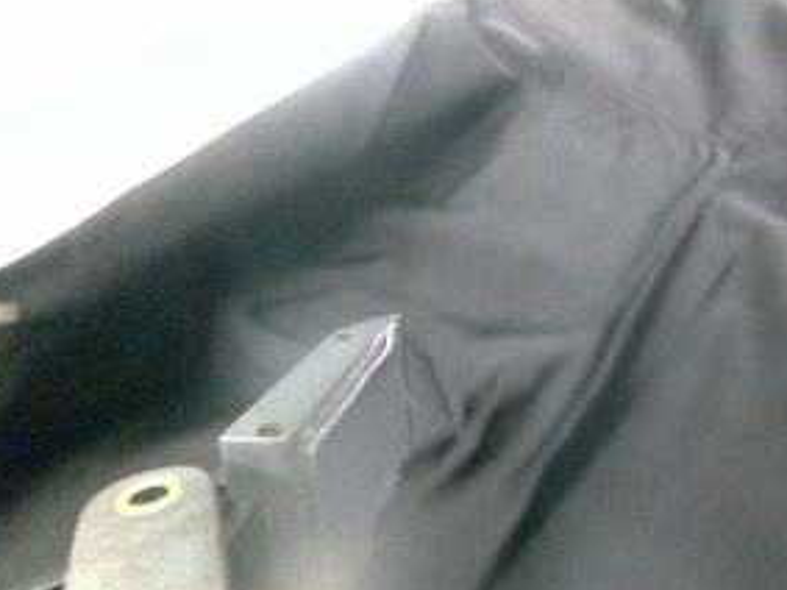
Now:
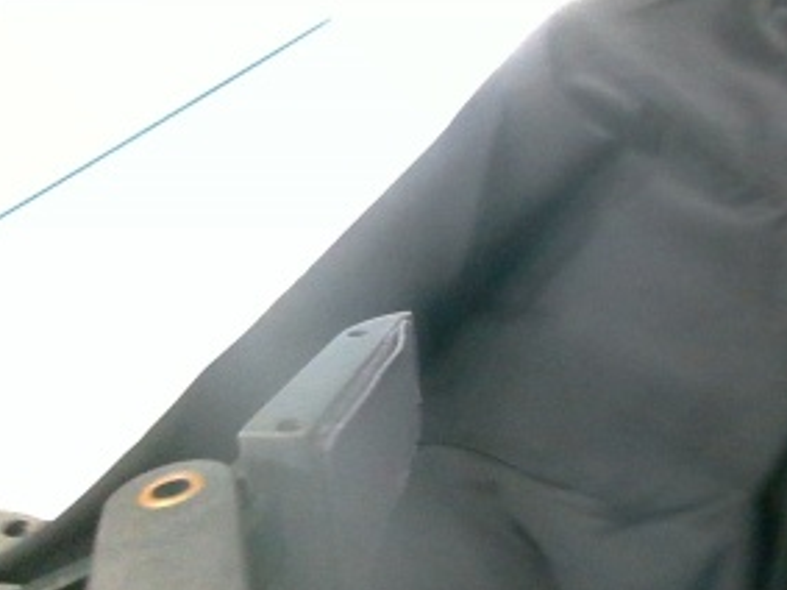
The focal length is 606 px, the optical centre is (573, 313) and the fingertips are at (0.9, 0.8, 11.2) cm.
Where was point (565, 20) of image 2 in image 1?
out of view
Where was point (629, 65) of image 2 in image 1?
[539, 16]
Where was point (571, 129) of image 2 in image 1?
[478, 66]
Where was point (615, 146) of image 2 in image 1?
[519, 81]
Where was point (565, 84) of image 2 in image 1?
[478, 30]
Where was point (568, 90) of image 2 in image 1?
[480, 34]
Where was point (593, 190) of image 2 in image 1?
[499, 115]
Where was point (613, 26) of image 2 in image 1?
out of view
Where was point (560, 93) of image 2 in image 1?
[472, 36]
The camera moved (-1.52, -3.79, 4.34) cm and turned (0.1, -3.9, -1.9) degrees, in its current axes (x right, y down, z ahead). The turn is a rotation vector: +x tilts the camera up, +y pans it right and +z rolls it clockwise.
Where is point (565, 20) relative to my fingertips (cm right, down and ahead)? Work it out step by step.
Match in image 1: out of view, so can't triangulate
Estimated depth ≈ 26.4 cm
Right of the camera = (x − centre x) × depth / focal length = (565 − 573) × 26.4 / 606 = -0.3 cm
Down from the camera = (y − centre y) × depth / focal length = (20 − 313) × 26.4 / 606 = -12.8 cm
Offset = (right, down, depth) − fingertips = (-0.3, -12.8, 26.4) − (0.9, 0.8, 11.2) = (-1.2, -13.6, 15.2) cm
Between the fingers? no
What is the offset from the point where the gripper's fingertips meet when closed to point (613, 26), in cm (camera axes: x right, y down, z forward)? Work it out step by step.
Match in image 1: out of view, so can't triangulate
Estimated depth ≈ 26.0 cm
Right of the camera = (x − centre x) × depth / focal length = (613 − 573) × 26.0 / 606 = 1.7 cm
Down from the camera = (y − centre y) × depth / focal length = (26 − 313) × 26.0 / 606 = -12.3 cm
Offset = (right, down, depth) − fingertips = (1.7, -12.3, 26.0) − (0.9, 0.8, 11.2) = (0.8, -13.1, 14.8) cm
Between the fingers? no
